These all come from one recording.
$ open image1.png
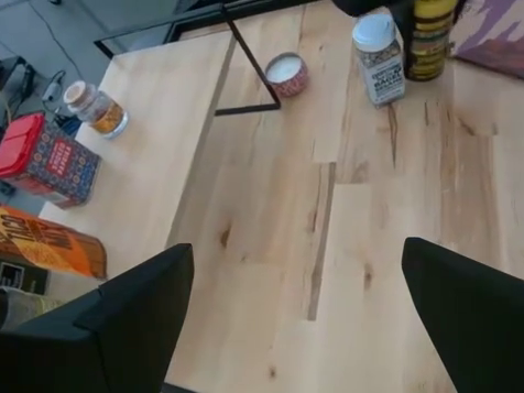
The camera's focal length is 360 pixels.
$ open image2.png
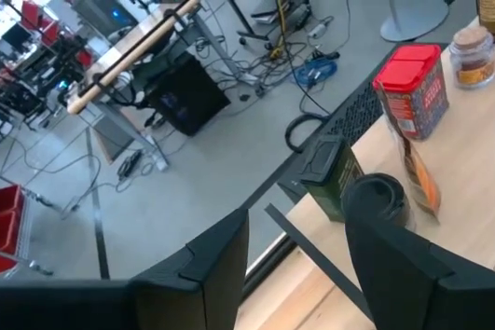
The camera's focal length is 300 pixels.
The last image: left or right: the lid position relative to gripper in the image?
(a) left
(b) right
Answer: (b) right
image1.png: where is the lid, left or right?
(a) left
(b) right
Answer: (a) left
